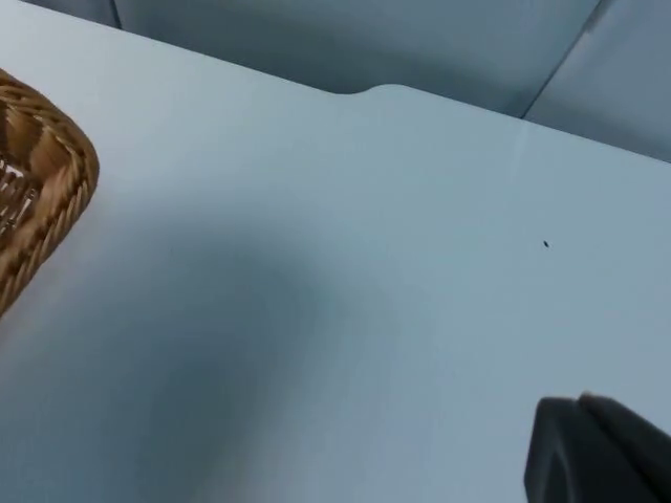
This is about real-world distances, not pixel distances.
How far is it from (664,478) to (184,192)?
0.463m

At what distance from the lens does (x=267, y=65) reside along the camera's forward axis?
0.643 m

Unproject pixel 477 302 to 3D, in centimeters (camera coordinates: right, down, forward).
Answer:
(11.4, 2.6, 50.9)

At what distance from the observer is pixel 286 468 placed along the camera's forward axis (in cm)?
44.5

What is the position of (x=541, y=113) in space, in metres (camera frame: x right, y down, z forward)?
(0.195, -0.147, 0.606)

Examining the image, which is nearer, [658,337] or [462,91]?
[658,337]

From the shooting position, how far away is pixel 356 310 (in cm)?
49.4

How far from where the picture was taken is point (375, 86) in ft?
2.076

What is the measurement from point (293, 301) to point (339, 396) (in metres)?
0.081

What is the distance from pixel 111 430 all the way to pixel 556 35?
1.491ft

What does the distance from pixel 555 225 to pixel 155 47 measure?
376 mm

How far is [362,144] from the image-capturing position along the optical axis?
1.807 feet

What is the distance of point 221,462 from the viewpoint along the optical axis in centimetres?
44.2

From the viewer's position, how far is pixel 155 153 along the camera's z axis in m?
0.523

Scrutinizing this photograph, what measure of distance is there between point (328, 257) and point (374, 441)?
0.146m

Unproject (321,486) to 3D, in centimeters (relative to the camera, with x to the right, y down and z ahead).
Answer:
(-0.9, 15.0, 44.4)

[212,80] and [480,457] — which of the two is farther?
[212,80]

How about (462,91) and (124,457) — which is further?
(462,91)

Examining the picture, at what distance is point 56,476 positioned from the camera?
0.427 metres

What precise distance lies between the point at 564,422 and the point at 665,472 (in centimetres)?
1.7

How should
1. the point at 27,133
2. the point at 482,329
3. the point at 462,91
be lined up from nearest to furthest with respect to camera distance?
the point at 27,133 → the point at 482,329 → the point at 462,91

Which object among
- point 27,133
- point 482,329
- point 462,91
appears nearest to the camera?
point 27,133

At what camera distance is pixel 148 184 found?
0.512m
